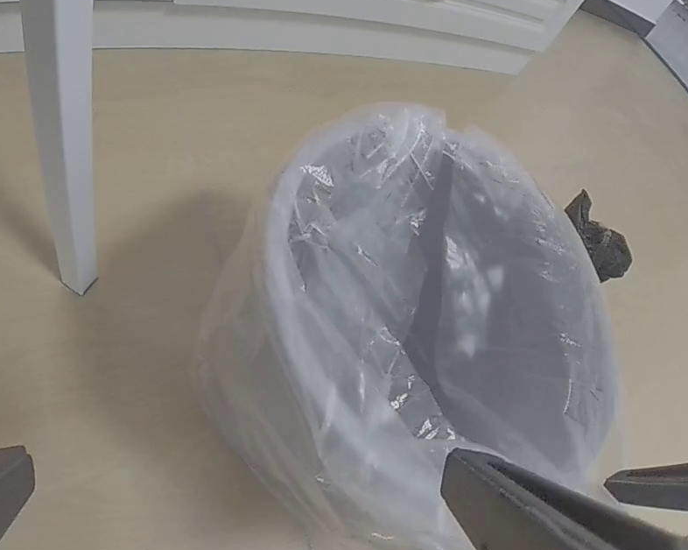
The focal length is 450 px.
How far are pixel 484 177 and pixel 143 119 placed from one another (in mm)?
403

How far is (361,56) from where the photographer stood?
2.452 ft

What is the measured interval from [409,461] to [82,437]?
285 millimetres

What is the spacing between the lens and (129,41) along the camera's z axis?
52.7 cm

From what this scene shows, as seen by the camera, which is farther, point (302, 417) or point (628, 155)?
point (628, 155)

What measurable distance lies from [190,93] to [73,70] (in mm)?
400

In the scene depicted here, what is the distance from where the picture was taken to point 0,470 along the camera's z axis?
0.229 feet

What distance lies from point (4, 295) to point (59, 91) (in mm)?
257

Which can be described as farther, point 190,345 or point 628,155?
point 628,155

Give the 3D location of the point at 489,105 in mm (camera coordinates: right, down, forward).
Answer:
(292, -319, 851)

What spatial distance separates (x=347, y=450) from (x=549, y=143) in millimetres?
890

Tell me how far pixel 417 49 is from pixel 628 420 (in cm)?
69.1

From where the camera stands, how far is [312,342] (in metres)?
0.188

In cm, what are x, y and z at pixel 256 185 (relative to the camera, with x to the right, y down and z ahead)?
(-10.1, -10.6, 52.3)

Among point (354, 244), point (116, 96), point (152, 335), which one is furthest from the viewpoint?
point (116, 96)

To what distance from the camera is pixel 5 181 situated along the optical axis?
0.381 meters

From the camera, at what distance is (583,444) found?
232mm

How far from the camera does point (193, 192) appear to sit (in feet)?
1.573

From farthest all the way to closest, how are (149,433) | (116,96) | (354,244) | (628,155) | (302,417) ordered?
(628,155) > (116,96) > (149,433) > (354,244) > (302,417)

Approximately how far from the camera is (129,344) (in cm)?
37.7

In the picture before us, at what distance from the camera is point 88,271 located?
35.5 cm

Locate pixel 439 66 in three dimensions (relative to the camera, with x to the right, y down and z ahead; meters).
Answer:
(0.201, -0.402, 0.849)

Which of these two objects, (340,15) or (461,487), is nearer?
(461,487)
